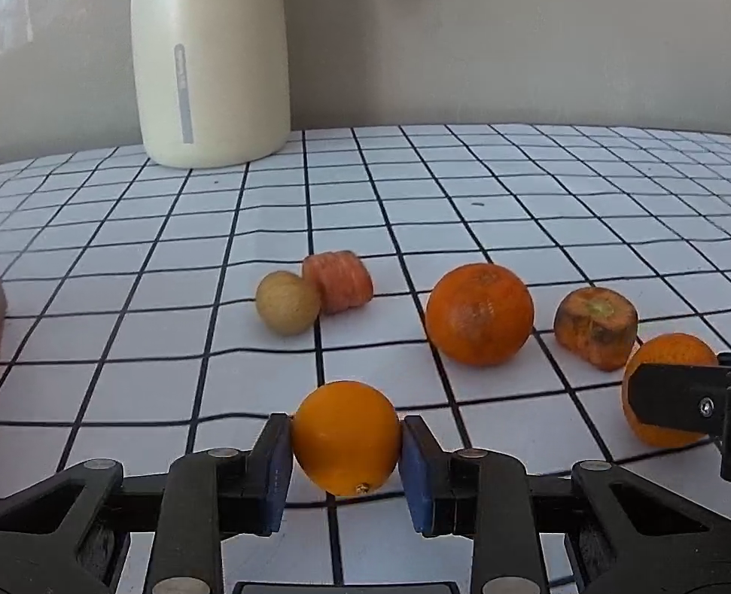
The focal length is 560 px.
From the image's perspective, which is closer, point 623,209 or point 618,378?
point 618,378

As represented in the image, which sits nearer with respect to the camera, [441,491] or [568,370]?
[441,491]

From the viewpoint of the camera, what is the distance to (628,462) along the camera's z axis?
17.4 centimetres

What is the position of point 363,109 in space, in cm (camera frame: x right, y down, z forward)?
(-0.2, -19.7, 57.1)

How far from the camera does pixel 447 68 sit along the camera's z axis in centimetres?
55.9

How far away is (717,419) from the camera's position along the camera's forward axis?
0.119 metres

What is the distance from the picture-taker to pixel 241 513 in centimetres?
9.9

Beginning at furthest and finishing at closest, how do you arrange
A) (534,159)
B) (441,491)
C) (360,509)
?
1. (534,159)
2. (360,509)
3. (441,491)

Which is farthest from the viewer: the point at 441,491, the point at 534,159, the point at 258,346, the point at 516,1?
the point at 516,1

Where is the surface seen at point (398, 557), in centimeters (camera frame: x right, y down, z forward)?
(1.0, 7.4, 14.8)

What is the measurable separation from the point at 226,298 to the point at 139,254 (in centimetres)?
8.2

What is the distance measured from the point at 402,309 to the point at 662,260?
6.65 inches

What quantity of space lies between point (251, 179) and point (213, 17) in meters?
0.134

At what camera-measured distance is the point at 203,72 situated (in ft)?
1.315

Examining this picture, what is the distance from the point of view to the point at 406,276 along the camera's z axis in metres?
0.289

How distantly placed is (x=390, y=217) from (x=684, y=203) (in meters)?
0.238

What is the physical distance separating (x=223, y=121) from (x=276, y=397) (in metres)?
0.291

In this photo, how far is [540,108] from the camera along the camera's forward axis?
58.9 centimetres

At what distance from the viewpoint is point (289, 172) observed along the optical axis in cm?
42.9

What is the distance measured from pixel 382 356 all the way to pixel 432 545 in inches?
3.71

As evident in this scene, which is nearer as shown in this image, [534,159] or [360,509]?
[360,509]

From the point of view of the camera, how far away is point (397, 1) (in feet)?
1.707

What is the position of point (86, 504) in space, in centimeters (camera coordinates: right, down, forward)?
(-4.4, 3.3, 7.7)
